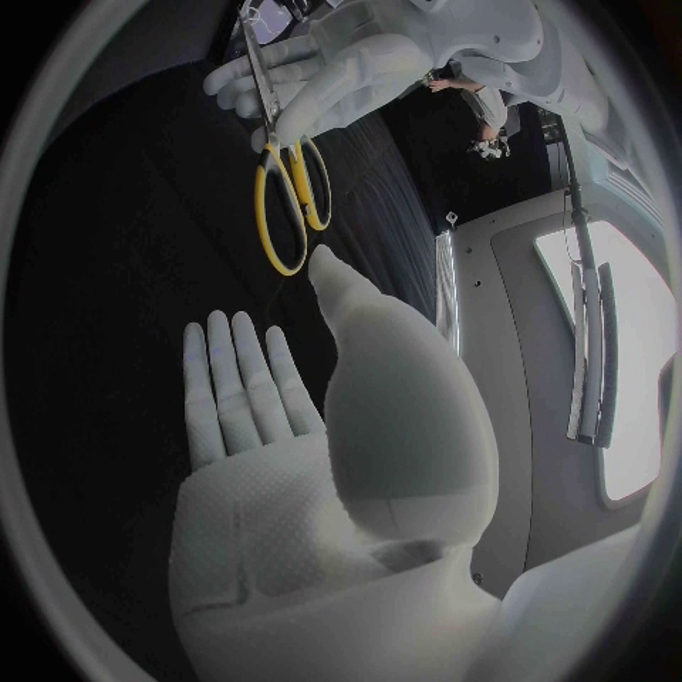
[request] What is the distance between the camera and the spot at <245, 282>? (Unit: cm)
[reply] 42.7 centimetres
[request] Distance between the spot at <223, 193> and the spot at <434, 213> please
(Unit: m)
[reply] 2.801 metres
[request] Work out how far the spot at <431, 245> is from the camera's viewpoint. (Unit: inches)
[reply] 83.0 inches
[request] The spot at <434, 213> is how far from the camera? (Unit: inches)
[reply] 90.6 inches
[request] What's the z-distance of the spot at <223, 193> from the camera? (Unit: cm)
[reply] 38.0 centimetres
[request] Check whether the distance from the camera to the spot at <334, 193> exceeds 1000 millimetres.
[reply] no
